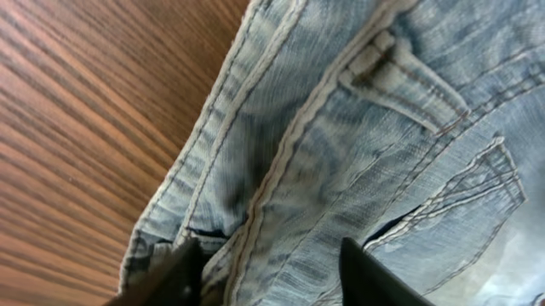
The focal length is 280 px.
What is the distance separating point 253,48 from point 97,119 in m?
0.06

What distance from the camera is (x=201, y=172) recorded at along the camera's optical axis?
0.11 metres

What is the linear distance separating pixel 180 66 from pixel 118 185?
2.24 inches

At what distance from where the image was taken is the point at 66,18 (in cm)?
7.6

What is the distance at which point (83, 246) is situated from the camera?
12.6 centimetres

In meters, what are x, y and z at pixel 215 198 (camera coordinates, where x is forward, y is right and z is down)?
(0.108, -0.022, 0.018)

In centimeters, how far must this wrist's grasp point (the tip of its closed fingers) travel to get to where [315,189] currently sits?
3.7

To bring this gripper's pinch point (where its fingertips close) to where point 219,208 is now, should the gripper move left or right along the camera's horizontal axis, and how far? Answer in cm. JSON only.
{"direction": "left", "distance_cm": 2.0}

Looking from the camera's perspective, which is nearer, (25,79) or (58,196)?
(25,79)

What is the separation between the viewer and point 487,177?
0.520ft

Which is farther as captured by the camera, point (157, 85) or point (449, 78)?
point (449, 78)

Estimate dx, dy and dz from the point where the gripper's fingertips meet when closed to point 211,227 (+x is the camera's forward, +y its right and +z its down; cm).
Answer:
(1.8, -2.4, -0.4)

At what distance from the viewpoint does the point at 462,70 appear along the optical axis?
11.5 cm

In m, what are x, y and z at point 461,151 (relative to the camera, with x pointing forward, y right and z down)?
(0.141, 0.097, -0.001)

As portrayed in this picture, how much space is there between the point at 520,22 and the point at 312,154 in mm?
97

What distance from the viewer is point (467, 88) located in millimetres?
121

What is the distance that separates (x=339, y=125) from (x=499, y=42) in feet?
0.24

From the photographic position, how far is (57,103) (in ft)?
0.29

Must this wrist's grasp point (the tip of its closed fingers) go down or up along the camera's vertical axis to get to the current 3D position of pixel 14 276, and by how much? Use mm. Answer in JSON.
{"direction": "down", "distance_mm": 23}

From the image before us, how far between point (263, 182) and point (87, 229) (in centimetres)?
8.2

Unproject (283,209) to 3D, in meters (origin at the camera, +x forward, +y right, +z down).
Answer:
(0.119, 0.005, 0.024)

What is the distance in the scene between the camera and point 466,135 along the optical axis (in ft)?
0.45

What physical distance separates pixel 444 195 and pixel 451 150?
0.03 metres

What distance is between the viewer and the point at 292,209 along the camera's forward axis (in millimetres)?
121

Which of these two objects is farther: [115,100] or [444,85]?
[444,85]
